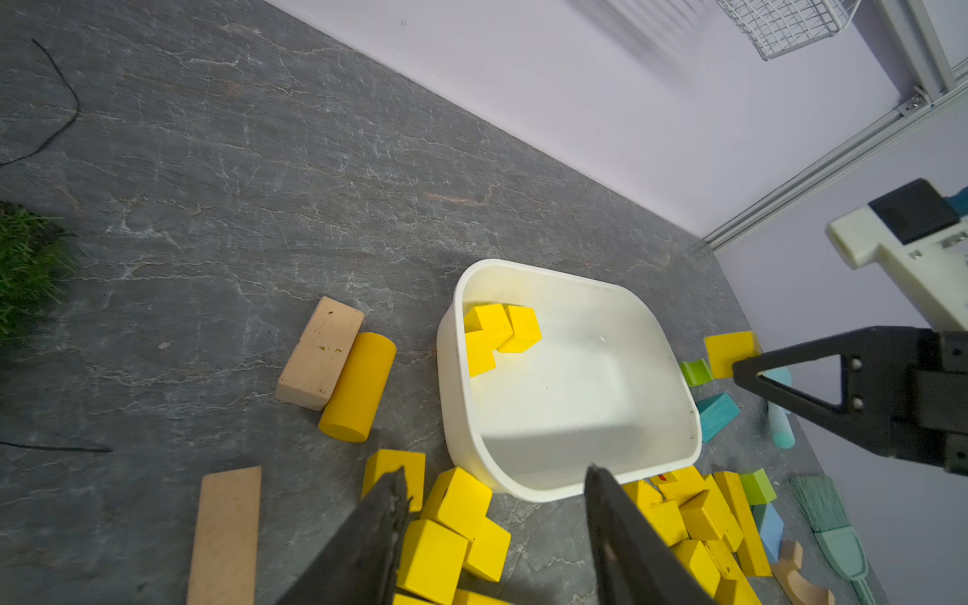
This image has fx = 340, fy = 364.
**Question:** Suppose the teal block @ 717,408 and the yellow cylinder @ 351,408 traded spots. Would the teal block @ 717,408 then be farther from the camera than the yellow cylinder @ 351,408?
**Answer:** no

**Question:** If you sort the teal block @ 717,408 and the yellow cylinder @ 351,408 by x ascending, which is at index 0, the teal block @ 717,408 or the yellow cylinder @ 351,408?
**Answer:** the yellow cylinder

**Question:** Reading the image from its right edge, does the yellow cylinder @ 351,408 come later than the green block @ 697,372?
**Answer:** yes

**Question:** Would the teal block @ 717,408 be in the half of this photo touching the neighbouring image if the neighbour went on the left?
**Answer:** no

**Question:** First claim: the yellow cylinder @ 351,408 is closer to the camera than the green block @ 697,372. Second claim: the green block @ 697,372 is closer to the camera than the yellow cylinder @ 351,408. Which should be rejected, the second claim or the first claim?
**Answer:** the second claim

